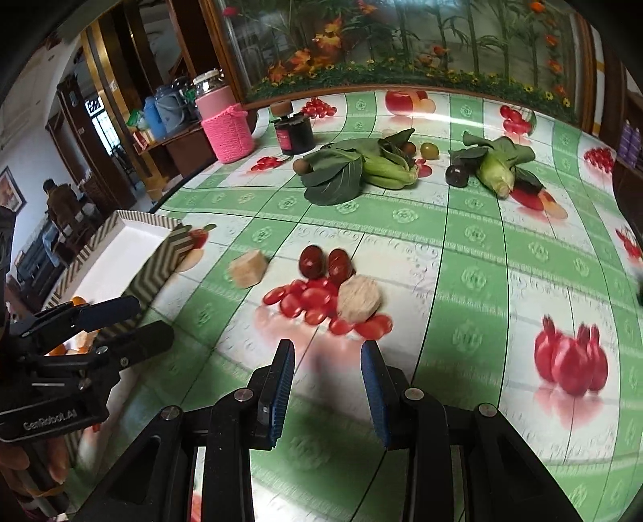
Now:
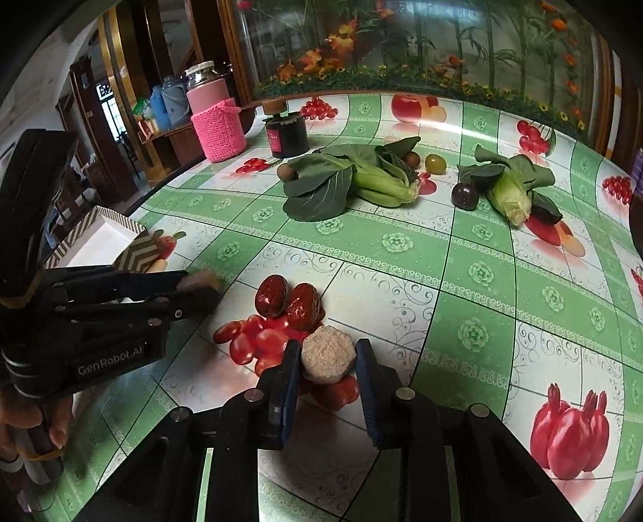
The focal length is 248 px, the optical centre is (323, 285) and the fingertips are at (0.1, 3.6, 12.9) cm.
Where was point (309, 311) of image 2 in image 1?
[345, 267]
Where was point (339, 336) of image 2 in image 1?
[367, 283]
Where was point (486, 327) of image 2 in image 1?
[484, 273]
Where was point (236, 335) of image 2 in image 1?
[283, 296]
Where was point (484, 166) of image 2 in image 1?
[471, 149]
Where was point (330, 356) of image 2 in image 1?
[360, 297]
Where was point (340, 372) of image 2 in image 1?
[369, 308]
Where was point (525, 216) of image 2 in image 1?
[508, 188]
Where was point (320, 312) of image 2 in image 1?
[352, 270]
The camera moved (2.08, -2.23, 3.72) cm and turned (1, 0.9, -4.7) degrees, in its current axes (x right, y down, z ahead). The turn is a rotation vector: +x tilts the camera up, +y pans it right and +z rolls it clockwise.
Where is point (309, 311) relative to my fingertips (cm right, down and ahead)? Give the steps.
In image 1: (345, 267)
Lens distortion: small
With the camera's turn undone = (345, 267) rotated by (-1, -0.9, 4.7) degrees = (342, 273)
Shift in y = 273 - 311 = -38 px
Pixels from centre = 273 - 285 = -12 px
Depth = (focal length * move down - pixels from centre * move ahead) / shift = (248 * (-2.23) - (-12) * 3.72) / (-38) = (-553.04 - (-44.64)) / (-38) = -508.4 / (-38) = 13.4 cm
Right of the camera = (x - centre x) * depth / focal length = (309 - 323) * 13.4 / 248 = -0.8 cm
Down from the camera = (y - centre y) * depth / focal length = (311 - 285) * 13.4 / 248 = 1.4 cm
From the fingertips = (right, down, depth) - fingertips = (-0.8, 1.4, 13.4) - (0.1, 3.6, 12.9) = (-0.9, -2.2, 0.5) cm
Between the fingers? no
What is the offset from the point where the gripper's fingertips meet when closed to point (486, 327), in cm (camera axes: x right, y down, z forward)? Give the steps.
In image 1: (484, 273)
Lens distortion: too large to triangulate
Depth ~ 12.5 cm
Right of the camera ~ 9.9 cm
Down from the camera ~ 2.5 cm
From the fingertips = (right, down, depth) - fingertips = (9.9, 2.5, 12.5) - (0.1, 3.6, 12.9) = (9.8, -1.1, -0.4) cm
Between the fingers? no
